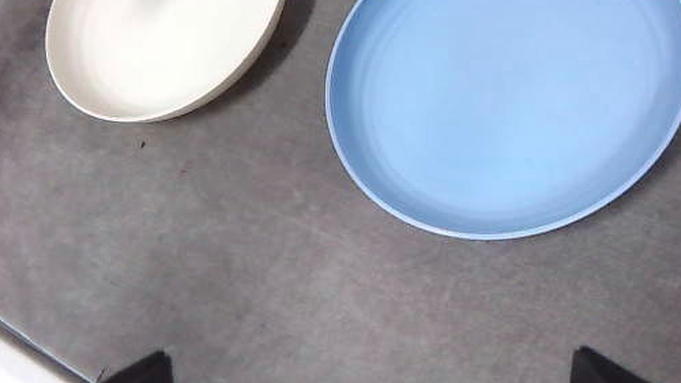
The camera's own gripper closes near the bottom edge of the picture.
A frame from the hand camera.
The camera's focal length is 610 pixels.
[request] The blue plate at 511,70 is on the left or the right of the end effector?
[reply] right
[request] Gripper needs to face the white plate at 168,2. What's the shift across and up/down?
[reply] left: 154 mm / up: 58 mm
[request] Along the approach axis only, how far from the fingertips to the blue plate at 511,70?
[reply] 265 mm
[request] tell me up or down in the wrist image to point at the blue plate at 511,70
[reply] up
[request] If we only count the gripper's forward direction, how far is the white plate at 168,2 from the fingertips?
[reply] 390 mm
